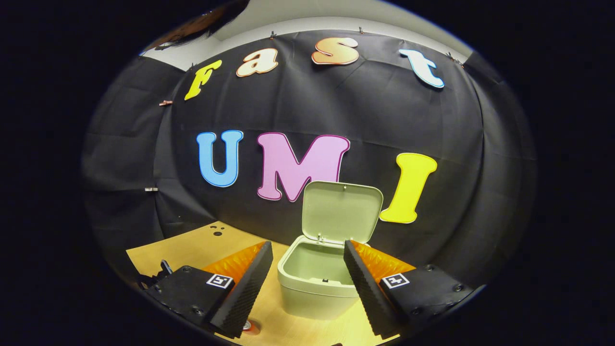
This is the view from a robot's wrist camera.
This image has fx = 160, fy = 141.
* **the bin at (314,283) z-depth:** 227 mm
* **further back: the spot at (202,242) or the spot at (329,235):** the spot at (202,242)
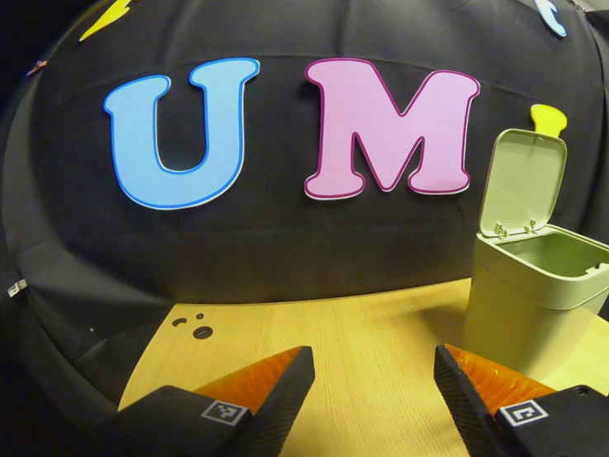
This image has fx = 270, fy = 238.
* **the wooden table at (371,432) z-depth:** 269 mm
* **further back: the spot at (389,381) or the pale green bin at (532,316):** the spot at (389,381)
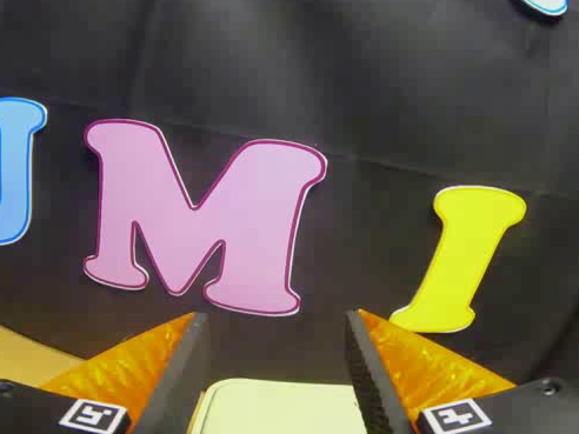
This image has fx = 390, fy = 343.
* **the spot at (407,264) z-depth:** 545 mm
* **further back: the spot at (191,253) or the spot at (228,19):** the spot at (191,253)
